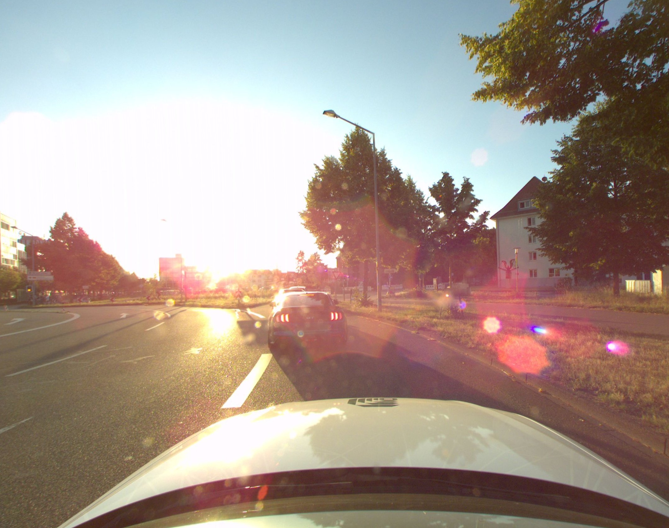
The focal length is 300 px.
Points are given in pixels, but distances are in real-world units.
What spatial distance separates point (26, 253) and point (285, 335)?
223ft

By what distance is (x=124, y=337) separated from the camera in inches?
396

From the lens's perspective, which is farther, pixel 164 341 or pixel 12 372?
pixel 164 341

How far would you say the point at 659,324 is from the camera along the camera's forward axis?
7499mm

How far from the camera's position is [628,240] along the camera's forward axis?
12128 millimetres

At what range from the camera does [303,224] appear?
2353 centimetres

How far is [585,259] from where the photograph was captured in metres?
13.2

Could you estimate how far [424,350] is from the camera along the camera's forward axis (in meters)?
6.61

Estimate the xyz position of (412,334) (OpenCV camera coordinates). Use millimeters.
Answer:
(2396, 2082, 8808)

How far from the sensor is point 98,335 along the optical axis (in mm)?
10844

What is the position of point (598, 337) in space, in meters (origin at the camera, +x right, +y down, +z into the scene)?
(6.08, 1.66, 6.22)

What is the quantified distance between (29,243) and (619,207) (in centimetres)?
7440

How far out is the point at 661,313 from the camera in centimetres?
915

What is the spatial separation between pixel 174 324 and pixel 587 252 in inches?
747

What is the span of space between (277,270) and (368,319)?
92.8ft

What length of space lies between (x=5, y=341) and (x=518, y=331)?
1493cm

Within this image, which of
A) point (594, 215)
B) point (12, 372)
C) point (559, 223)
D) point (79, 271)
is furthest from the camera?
point (79, 271)

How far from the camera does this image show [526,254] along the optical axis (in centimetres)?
4483

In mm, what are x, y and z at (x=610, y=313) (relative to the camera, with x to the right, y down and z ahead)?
(10285, 1791, 10079)

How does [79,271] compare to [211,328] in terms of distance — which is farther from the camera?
[79,271]

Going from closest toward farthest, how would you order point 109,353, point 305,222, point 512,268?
point 109,353 < point 305,222 < point 512,268

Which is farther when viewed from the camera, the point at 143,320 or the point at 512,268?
the point at 512,268

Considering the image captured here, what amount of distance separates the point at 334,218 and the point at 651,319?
48.8 ft
